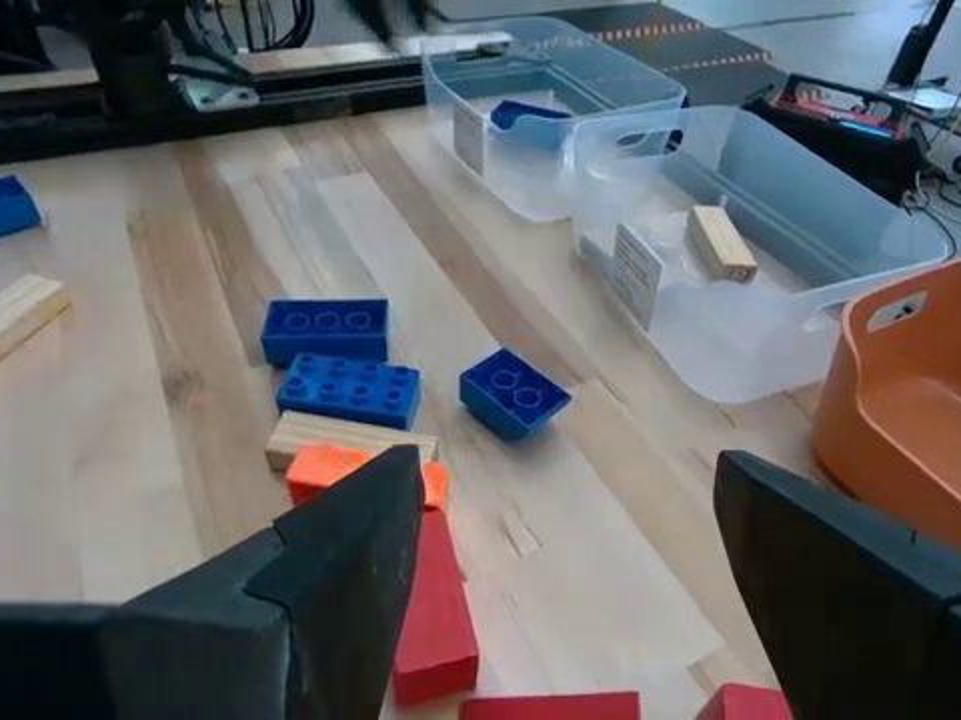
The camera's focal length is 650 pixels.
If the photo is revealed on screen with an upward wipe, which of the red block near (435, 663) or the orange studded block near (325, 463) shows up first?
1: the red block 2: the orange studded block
1
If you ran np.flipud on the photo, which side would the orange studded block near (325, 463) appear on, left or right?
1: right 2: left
2
